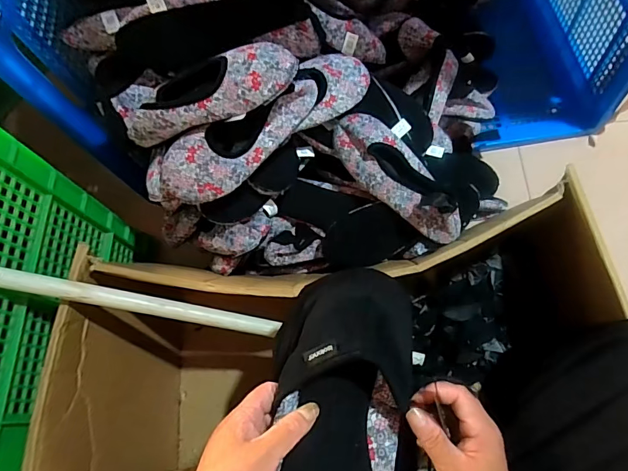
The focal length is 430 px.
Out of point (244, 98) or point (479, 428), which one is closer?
point (479, 428)

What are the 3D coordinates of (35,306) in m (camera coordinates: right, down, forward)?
(-0.369, 0.097, 0.646)

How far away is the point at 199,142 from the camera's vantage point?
2.040 feet

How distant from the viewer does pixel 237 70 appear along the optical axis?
1.900 feet

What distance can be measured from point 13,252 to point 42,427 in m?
0.227

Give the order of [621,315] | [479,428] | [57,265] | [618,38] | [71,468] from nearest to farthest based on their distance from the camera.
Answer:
[479,428] < [621,315] < [71,468] < [57,265] < [618,38]

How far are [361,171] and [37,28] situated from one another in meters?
0.532

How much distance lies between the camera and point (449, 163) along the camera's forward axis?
2.527ft

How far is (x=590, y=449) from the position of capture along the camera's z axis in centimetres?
34.6

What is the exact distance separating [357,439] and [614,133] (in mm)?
1021

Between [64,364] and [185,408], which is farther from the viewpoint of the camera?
[185,408]

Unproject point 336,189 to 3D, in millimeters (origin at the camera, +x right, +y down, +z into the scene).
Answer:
(44, -78, 743)

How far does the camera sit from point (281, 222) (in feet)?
2.543

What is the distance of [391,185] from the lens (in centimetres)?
65.7

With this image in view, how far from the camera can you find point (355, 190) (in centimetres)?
72.9

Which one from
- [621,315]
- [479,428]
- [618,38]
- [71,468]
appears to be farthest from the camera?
[618,38]

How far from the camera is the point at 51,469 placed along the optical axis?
0.569 metres

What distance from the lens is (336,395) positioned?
1.235ft

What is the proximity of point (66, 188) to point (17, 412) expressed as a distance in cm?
32.3

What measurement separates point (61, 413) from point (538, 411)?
1.887 feet

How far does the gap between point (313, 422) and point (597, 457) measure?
0.836 feet

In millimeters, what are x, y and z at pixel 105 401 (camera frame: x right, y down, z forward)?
(-292, 239, 664)

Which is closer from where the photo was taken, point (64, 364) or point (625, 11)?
point (64, 364)
